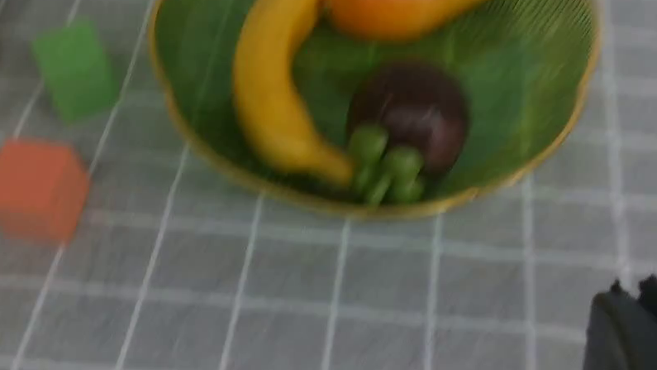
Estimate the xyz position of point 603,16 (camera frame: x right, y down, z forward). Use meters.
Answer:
(0.175, -0.107, 0.472)

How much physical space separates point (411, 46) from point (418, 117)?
4.44 inches

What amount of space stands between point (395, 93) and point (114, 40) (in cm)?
19.9

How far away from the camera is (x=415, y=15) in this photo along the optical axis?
424 mm

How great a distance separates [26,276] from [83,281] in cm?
2.8

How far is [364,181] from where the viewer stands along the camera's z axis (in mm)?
374

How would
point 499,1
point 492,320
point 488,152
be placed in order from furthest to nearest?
point 499,1 > point 488,152 > point 492,320

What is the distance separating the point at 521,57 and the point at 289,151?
0.154m

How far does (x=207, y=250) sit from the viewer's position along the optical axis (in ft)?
1.274

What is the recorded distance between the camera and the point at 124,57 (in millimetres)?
459

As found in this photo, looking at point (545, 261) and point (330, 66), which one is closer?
point (545, 261)

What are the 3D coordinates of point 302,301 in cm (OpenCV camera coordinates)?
(-1.3, 5.8, 37.2)

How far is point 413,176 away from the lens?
366 millimetres

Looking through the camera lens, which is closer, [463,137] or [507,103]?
[463,137]

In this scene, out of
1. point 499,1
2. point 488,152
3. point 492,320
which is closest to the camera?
point 492,320

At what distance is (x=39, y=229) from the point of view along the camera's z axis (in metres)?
0.379

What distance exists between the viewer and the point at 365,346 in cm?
35.9

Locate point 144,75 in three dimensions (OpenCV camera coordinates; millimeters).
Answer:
(-111, -66, 452)

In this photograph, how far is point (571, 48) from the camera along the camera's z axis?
0.409 m

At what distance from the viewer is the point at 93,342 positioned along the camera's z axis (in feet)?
1.188

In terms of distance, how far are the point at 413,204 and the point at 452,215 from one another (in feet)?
0.131

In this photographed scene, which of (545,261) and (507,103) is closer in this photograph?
(545,261)

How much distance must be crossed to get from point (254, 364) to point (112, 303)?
0.078 m
